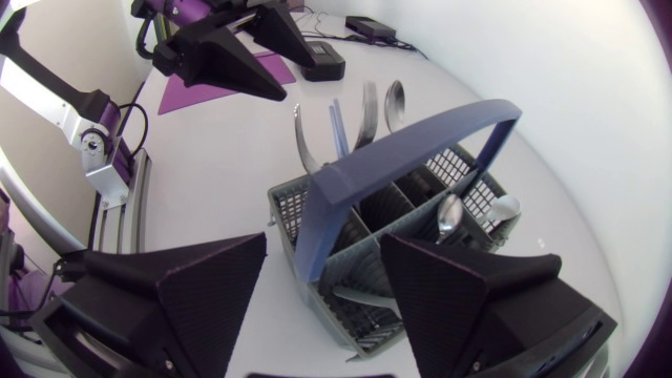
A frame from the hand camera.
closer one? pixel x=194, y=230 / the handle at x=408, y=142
The handle at x=408, y=142.
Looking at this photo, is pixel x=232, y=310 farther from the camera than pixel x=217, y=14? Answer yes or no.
No.
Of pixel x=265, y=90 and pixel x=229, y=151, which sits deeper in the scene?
Pixel x=229, y=151.
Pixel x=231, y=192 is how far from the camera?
Approx. 13 in.
